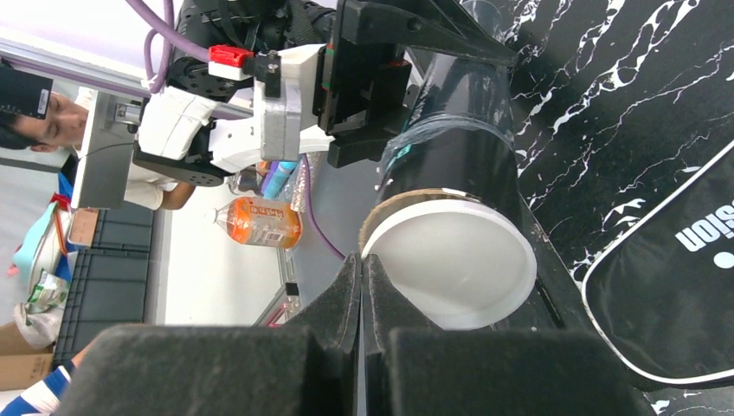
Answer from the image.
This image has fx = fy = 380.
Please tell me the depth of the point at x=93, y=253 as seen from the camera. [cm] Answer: 207.7
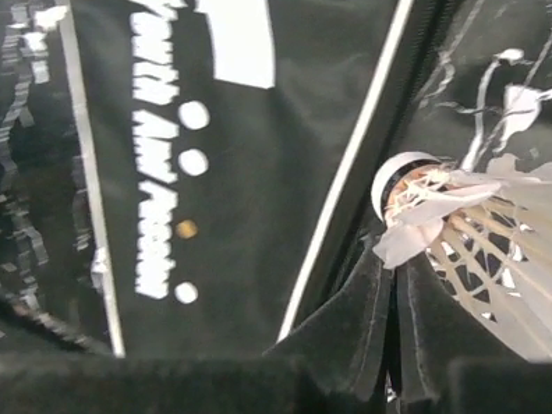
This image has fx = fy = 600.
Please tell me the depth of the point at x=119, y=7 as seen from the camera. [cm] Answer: 26.5
